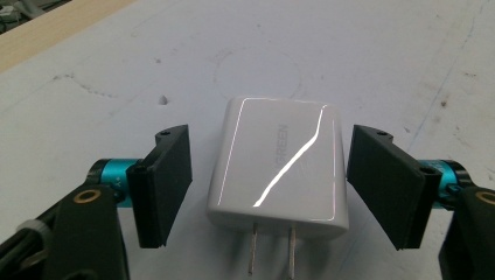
<question>please estimate depth for the white plug-in charger @ (x=279, y=167)
Measure in metres. Round it.</question>
<answer>approximately 0.08 meters</answer>
<question>From the spot at pixel (x=368, y=196), how far is the white plug-in charger @ (x=279, y=167), in metres? Round it.</question>
<answer>approximately 0.03 meters</answer>
<question>What distance is the spot at pixel (x=368, y=196) from the camera at, in metres? Round it.</question>
<answer>approximately 0.08 meters</answer>
<question>How much is the distance from the spot at pixel (x=215, y=182) to the spot at pixel (x=245, y=133), in metres? Round it.</question>
<answer>approximately 0.02 meters</answer>
<question>For the log: distance between the spot at pixel (x=282, y=25) and the spot at pixel (x=219, y=131), in metres? Round it.</question>
<answer>approximately 0.09 meters</answer>
